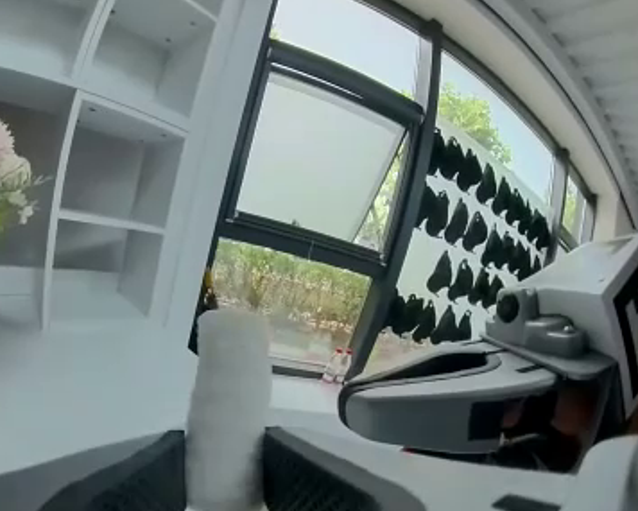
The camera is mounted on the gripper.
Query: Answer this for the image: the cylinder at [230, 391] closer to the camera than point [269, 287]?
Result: Yes
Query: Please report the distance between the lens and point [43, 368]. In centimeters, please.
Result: 26.4 cm
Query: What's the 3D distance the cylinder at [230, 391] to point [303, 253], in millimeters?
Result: 1253 mm
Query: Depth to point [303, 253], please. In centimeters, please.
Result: 134.1 cm
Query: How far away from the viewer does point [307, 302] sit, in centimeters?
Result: 151.4 cm
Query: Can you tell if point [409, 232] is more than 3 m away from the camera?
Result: No
